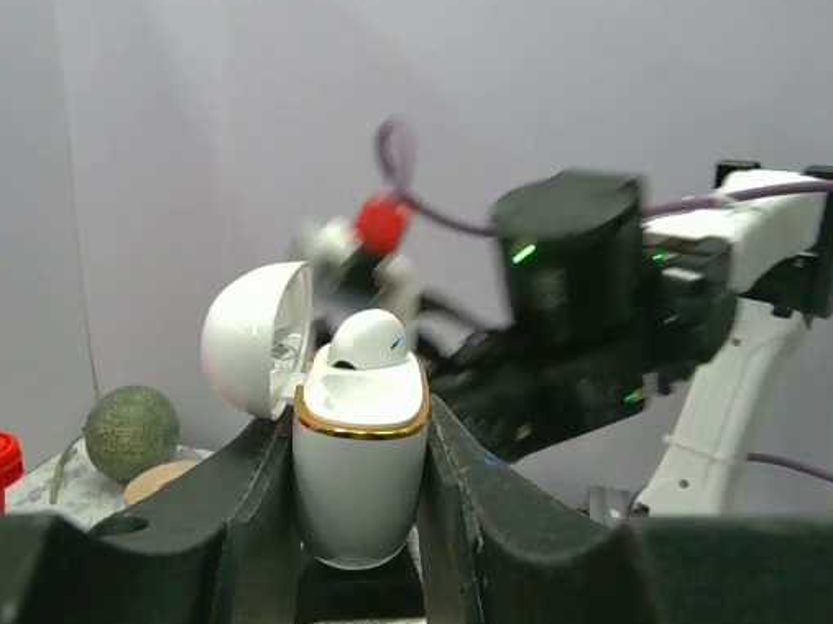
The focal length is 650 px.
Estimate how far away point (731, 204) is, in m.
0.414
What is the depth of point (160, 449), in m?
0.804
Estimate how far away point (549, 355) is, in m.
0.291
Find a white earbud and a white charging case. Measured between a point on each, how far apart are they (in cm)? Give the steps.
White earbud: at (370, 337), depth ≈ 11.7 cm
White charging case: at (358, 427), depth ≈ 9.7 cm
Difference across the image ≈ 1.3 cm
Depth difference = 11.7 - 9.7 = 2.0 cm
Straight-line distance = √(difference across the image² + depth difference²) = √(1.3² + 2.0²) = 2.4 cm
